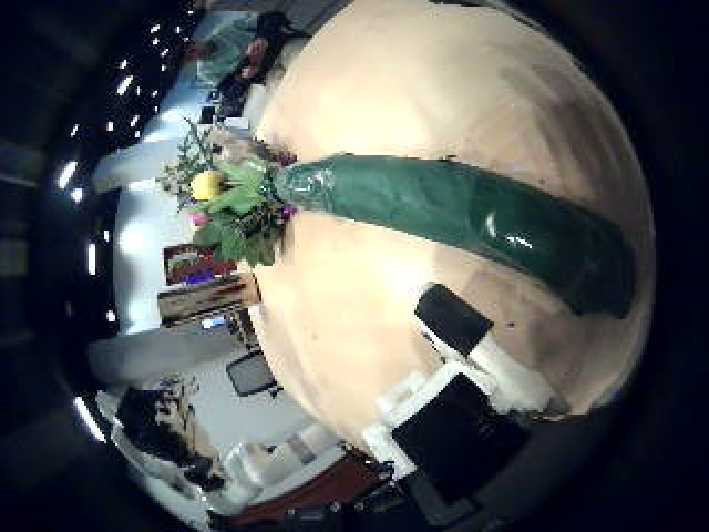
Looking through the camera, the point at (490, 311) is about 80 millimeters away.
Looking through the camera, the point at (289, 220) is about 232 millimeters away.
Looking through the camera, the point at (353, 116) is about 122 millimeters away.
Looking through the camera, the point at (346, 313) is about 176 millimeters away.
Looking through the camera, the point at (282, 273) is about 283 millimeters away.
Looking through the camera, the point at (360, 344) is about 169 millimeters away.
